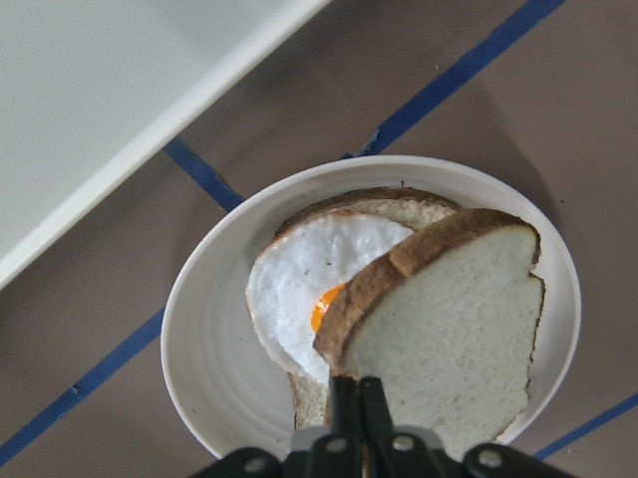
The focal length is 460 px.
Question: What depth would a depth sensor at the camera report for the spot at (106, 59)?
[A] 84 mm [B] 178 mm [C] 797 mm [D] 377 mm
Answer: [B]

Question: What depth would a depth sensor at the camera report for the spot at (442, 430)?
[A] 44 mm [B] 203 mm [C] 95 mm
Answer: [B]

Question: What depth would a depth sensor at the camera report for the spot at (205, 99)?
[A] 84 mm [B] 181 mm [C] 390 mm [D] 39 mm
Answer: [B]

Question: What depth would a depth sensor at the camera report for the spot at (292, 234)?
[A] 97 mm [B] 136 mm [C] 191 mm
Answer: [C]

